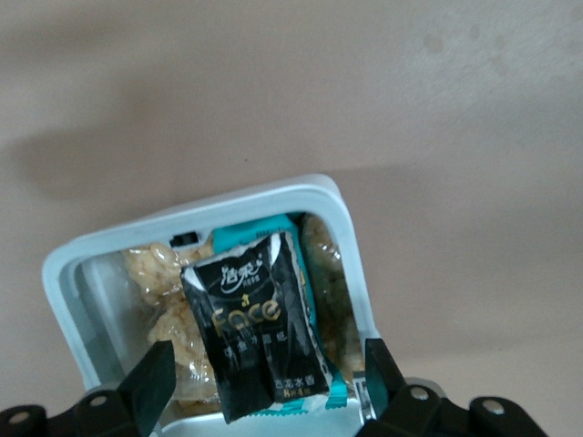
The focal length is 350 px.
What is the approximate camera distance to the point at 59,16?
258 millimetres

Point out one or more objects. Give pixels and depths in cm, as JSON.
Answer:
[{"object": "bin", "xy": [63, 273], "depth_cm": 17.1}, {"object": "black printed packet", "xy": [260, 328], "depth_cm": 15.3}]

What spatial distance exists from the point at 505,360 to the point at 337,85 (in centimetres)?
24.8

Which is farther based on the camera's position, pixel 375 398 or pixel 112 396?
pixel 375 398

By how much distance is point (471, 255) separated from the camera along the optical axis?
0.260m

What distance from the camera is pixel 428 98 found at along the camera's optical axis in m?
0.240

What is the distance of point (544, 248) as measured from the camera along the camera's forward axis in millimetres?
253

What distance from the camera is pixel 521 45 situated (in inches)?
8.94

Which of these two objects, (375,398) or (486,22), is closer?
(375,398)

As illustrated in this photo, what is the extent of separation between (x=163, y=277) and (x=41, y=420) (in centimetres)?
8.7

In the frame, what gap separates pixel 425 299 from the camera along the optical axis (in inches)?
10.68

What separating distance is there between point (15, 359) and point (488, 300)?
421 mm

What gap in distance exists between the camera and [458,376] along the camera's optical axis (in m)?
0.282

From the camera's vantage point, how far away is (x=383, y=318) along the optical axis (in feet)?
0.914

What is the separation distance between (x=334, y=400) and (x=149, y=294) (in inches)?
4.38

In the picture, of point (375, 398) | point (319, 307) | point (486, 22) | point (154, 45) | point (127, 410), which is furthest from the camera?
point (154, 45)

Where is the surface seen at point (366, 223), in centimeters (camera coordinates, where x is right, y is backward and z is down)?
(5.4, -26.4, 0.3)

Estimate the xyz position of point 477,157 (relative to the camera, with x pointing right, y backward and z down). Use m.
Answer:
(0.129, -0.245, -0.044)
